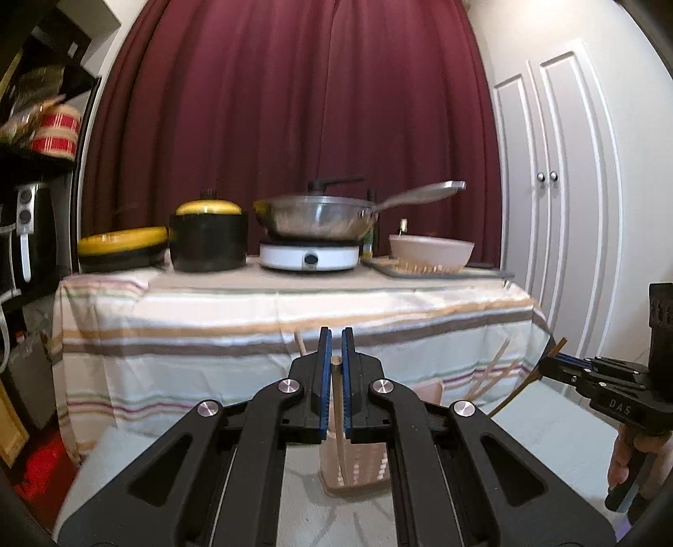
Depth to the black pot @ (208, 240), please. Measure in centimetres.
54.8

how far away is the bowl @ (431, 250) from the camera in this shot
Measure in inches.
22.2

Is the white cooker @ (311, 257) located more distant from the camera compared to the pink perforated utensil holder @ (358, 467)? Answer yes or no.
Yes

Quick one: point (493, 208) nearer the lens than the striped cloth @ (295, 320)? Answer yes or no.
No

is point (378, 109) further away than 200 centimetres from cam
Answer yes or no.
No

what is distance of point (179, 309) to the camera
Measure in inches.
16.3

